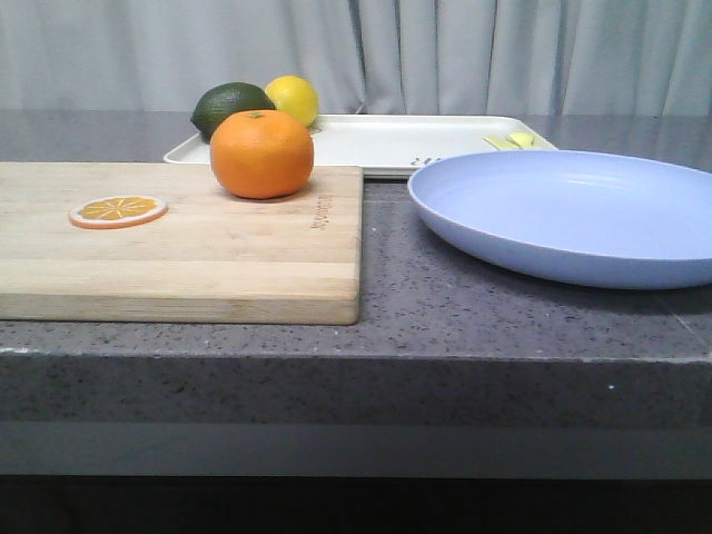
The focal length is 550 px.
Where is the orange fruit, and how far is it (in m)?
(256, 154), 0.362 m
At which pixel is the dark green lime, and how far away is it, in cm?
(220, 101), 58.4 cm
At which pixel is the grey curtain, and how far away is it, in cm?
(358, 57), 79.9 cm
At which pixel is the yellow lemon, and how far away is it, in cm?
(290, 95), 63.8 cm
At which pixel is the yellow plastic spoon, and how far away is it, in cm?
(522, 139), 60.1 cm
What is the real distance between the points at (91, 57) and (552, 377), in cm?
81.2
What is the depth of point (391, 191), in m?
0.486
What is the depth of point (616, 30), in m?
0.794
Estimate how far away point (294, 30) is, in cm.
82.4
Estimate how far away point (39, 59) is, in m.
0.805
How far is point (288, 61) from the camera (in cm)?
80.3
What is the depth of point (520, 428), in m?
0.283
